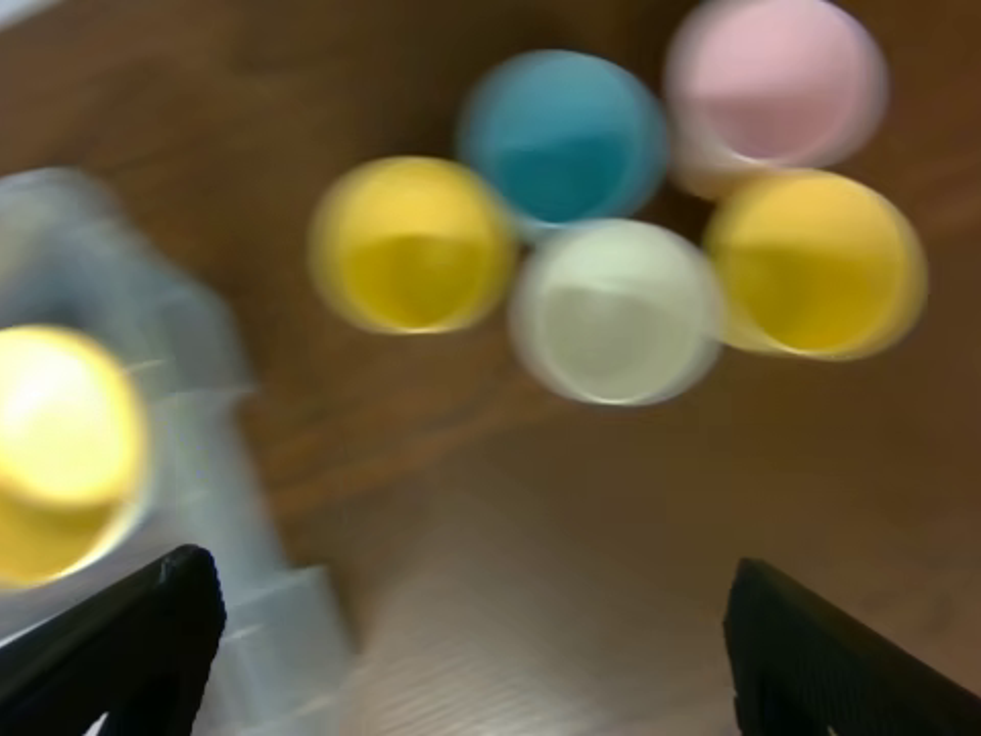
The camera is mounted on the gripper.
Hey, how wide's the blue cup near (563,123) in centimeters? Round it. around 7 centimetres
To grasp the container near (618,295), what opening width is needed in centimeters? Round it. around 8 centimetres
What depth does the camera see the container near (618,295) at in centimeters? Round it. around 28 centimetres
